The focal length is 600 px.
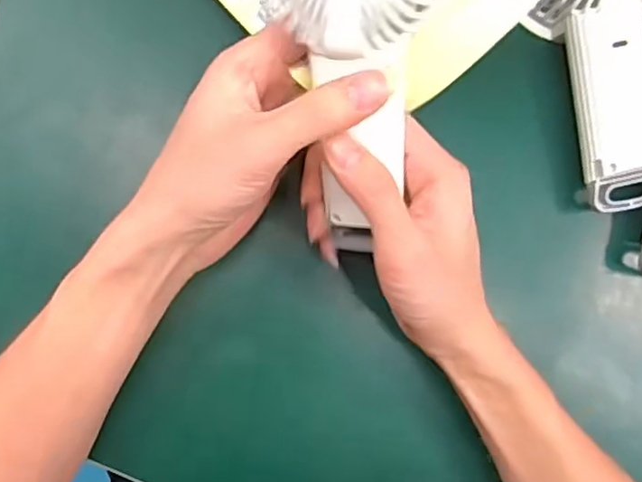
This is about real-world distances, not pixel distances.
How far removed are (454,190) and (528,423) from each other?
12.6 centimetres

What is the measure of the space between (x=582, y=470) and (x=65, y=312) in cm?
27.8

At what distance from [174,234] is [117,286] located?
4.1 centimetres

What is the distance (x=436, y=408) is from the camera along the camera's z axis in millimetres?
349

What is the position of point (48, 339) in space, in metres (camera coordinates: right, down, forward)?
(-0.136, 0.050, 0.292)

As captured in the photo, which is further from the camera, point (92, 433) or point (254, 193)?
point (92, 433)

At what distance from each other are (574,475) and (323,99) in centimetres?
22.6

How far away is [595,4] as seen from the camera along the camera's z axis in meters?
0.33

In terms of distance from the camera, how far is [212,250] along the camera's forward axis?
30.6cm

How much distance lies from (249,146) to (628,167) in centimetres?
20.9

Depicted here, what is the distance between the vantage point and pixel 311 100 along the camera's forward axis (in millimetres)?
255

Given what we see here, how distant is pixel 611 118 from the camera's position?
0.34 metres

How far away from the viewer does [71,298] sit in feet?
0.96

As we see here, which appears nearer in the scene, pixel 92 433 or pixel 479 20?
pixel 479 20

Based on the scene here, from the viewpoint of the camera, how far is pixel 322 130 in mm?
257

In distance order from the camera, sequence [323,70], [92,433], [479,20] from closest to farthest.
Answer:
[323,70] < [479,20] < [92,433]

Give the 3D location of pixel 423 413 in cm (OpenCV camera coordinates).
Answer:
(6.1, 10.5, 35.2)

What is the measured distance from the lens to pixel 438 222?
0.28 m

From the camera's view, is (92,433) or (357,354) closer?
(92,433)

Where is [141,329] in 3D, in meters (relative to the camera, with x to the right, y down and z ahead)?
(-0.094, 0.047, 0.308)

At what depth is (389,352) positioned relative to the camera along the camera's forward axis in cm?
35.8

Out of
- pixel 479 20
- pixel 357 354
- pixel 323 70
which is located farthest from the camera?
pixel 357 354

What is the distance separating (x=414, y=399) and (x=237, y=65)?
20.9cm
